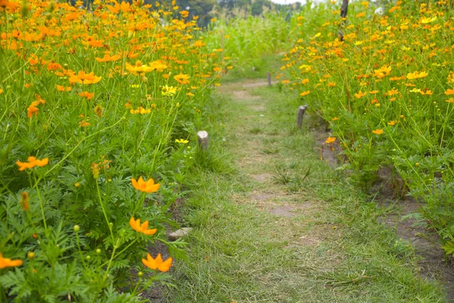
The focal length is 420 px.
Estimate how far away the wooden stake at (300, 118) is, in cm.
487.1
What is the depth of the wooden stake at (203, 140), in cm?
360.5
